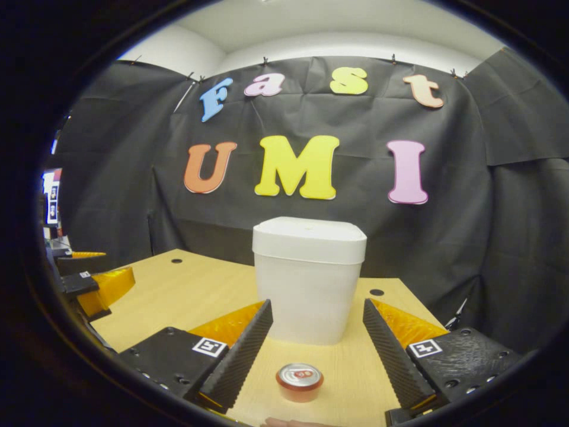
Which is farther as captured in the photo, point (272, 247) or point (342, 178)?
point (342, 178)

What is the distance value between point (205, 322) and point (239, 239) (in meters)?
0.485

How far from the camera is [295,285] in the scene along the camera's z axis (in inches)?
12.48

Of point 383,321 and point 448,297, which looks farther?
point 448,297

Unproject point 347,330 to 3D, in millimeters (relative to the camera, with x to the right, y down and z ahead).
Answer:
(146, 343, 381)

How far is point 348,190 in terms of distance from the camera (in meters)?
0.721

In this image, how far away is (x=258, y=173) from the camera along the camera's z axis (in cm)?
82.6

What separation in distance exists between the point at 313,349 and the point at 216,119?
1.176m

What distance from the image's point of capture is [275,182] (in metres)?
0.805

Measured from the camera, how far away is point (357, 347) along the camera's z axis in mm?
308

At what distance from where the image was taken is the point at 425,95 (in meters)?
0.552

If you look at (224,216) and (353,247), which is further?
(224,216)

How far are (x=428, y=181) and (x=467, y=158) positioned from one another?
27.6cm

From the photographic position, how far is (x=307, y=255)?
300 mm

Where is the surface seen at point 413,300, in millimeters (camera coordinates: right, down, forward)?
(422, 342, 468)

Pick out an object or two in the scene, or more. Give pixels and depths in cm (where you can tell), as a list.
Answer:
- white plastic desktop bin (309, 279): 30.8 cm
- red pop can (299, 381)
- wooden worktop (206, 290): 56.7 cm

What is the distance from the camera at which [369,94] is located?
688 millimetres

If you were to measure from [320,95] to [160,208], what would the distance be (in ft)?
3.666
